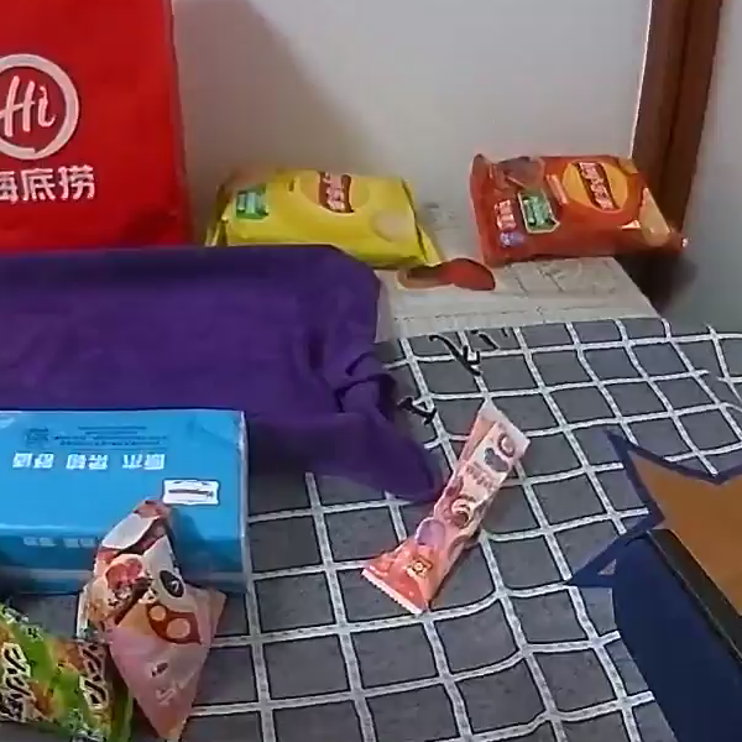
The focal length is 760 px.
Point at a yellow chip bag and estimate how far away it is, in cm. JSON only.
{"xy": [369, 215], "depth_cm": 62.9}
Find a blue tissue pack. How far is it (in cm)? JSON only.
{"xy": [38, 484], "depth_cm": 34.9}
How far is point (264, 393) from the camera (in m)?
0.489
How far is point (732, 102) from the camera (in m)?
0.607
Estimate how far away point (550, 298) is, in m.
0.596
